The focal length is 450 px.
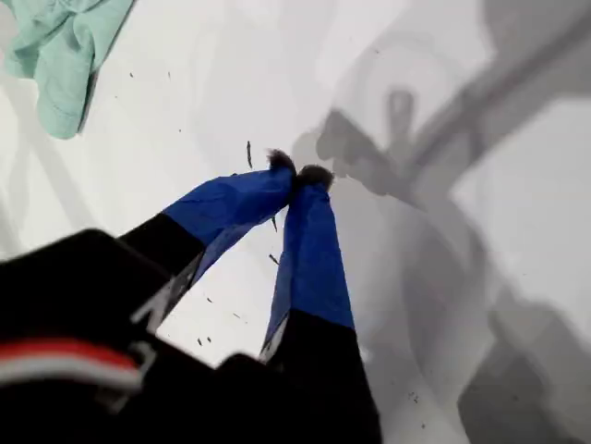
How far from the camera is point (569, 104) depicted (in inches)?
4.88

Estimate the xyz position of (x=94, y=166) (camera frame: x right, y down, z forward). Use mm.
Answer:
(-120, -33, 277)

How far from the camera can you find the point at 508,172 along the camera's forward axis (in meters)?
0.139

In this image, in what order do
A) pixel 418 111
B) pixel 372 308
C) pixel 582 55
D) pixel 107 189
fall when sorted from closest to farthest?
1. pixel 582 55
2. pixel 418 111
3. pixel 372 308
4. pixel 107 189

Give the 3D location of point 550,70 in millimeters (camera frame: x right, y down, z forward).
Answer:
(70, -41, 124)

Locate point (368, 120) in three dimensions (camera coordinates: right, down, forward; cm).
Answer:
(2.7, -3.6, 15.9)

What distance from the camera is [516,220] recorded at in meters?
0.142

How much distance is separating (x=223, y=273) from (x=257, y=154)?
0.230ft

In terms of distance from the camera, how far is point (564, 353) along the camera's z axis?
0.147 metres

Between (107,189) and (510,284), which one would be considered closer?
(510,284)

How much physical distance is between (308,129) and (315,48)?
2.9 centimetres

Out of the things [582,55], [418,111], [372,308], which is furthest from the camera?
[372,308]

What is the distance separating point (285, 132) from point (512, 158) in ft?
0.272

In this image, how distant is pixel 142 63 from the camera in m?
0.219

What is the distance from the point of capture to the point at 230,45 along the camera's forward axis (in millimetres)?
184

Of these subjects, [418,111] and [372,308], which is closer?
[418,111]

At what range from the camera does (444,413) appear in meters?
0.182

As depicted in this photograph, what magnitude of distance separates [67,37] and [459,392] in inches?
9.68

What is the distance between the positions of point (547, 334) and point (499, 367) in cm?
2.2

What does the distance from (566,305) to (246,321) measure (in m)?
0.143

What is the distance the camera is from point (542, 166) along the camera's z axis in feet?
0.437

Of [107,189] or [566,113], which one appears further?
[107,189]

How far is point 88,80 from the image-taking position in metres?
0.247
